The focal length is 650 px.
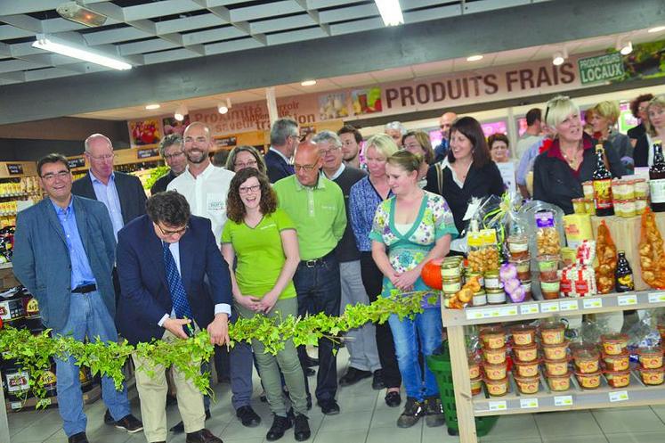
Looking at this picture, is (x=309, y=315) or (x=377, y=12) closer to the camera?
(x=309, y=315)

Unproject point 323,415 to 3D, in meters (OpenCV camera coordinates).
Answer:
(-0.06, 1.31, 4.37)

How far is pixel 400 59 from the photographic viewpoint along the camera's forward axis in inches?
325

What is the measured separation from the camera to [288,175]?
17.2ft

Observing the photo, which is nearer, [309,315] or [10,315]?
[309,315]

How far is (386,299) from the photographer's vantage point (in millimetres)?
3758

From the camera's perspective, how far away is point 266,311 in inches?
157

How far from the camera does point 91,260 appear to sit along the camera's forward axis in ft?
14.6

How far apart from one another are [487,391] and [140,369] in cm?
194

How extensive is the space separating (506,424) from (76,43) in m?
5.78

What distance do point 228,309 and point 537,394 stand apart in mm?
1740

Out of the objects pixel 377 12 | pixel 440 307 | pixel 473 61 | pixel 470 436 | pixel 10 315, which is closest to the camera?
pixel 470 436

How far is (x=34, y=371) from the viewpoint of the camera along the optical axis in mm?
3953

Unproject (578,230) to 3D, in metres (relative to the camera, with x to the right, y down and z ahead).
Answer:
(1.26, 0.05, 3.31)

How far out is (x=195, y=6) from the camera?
612 centimetres

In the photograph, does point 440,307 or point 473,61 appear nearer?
point 440,307

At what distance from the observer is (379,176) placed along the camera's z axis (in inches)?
173

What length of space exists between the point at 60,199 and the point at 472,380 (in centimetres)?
295

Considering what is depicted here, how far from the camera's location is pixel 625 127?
10.9m

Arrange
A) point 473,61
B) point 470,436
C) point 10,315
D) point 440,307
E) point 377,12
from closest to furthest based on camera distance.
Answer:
point 470,436 → point 440,307 → point 10,315 → point 377,12 → point 473,61

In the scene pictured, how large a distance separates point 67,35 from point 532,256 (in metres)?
5.61

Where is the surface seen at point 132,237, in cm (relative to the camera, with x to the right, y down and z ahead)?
(-114, 9, 368)

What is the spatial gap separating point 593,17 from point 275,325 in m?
5.99
